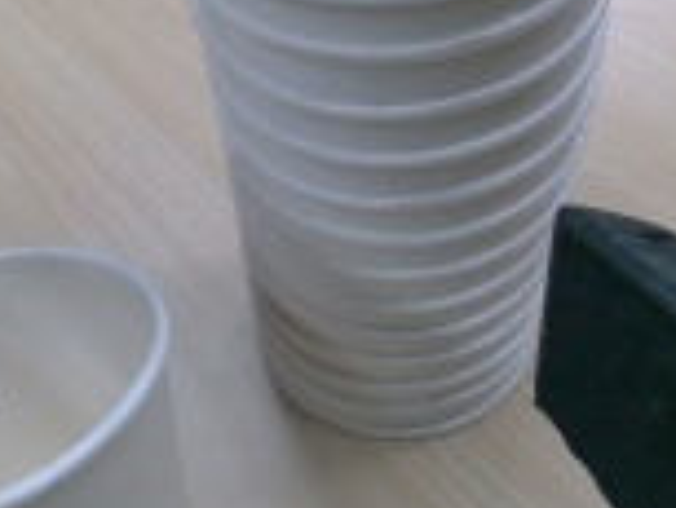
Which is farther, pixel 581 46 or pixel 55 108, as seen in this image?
pixel 55 108

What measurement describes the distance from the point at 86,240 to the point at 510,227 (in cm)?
17.6

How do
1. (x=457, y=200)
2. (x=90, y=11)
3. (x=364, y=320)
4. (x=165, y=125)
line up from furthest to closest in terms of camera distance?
1. (x=90, y=11)
2. (x=165, y=125)
3. (x=364, y=320)
4. (x=457, y=200)

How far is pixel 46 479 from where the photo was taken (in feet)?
0.503

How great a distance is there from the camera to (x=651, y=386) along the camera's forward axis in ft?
0.292

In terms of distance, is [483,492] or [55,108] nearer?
[483,492]

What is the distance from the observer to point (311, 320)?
255mm

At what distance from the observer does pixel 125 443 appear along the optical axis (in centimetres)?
16.8

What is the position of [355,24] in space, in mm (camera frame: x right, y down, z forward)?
(3, -41, 170)

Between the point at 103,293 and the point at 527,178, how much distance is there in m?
0.094

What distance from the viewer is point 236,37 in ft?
0.620

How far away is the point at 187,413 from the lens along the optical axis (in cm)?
30.0

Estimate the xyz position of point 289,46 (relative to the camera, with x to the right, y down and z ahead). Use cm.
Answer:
(-0.9, -3.9, 17.8)

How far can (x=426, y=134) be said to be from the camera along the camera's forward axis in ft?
0.627

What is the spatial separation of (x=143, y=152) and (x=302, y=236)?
0.535 feet

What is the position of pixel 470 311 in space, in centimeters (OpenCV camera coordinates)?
(3.2, 1.4, 24.8)

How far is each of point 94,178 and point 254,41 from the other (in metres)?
0.196

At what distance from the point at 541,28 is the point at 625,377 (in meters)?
0.102

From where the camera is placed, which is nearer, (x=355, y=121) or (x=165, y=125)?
(x=355, y=121)

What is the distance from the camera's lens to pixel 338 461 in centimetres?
29.0

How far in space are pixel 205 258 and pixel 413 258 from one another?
0.131 metres

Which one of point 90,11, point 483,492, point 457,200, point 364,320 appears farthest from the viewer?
point 90,11

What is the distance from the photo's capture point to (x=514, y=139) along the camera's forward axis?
0.652ft
